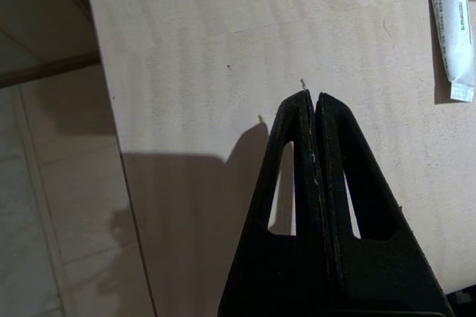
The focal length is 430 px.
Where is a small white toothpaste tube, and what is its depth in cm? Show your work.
Pixel: (451, 19)
Edges: (435, 19), (469, 14)
Apparent size = sqrt((469 - 435)^2 + (19 - 14)^2) = 34 px
Actual size: about 1.4 cm
Distance from the camera = focal length * actual size / apparent size = 430 * 1.4 / 34 = 17.7 cm
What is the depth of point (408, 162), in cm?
17.5
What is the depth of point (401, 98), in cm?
17.8
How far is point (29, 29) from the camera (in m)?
0.716
